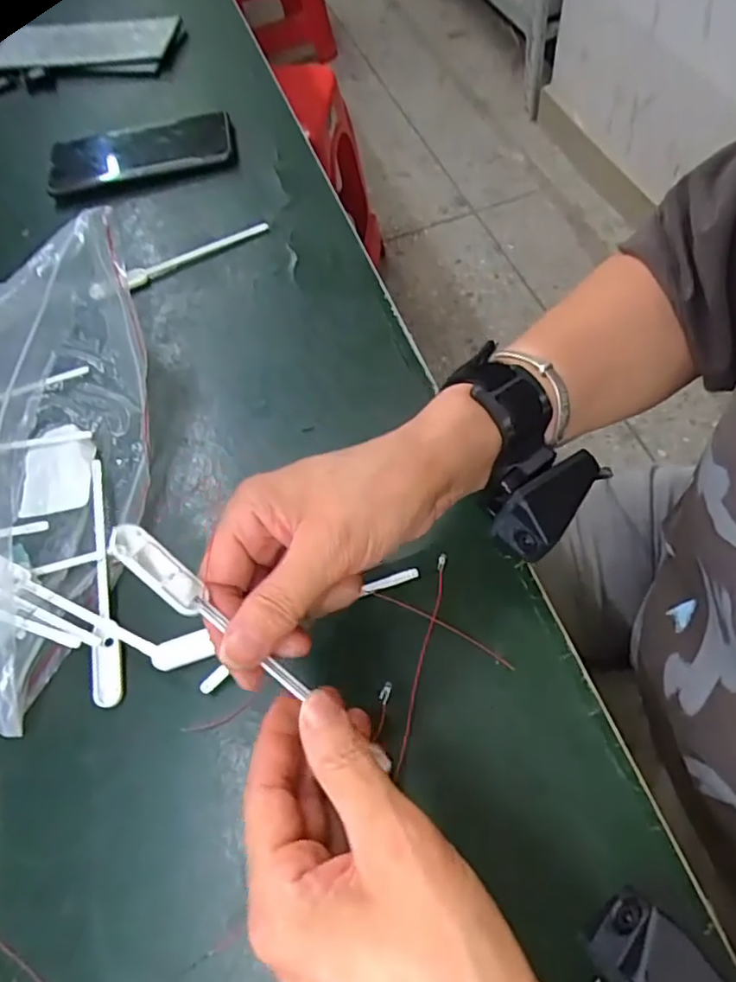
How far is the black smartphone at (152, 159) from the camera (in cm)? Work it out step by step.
Edge pixels: (48, 172), (233, 136)
True size parallel to the image plane: about 16.9 cm
Size in pixels = sqrt((233 - 48)^2 + (172 - 136)^2) = 188 px
Focal length: about 620 px
Depth = focal length * true size / size in pixels = 620 * 16.9 / 188 = 55.7 cm
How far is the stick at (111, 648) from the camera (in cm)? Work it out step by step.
Edge pixels: (101, 464), (101, 709)
True size parallel to the image plane: about 13.7 cm
Size in pixels = 709 - 464 = 245 px
Depth = focal length * true size / size in pixels = 620 * 13.7 / 245 = 34.7 cm
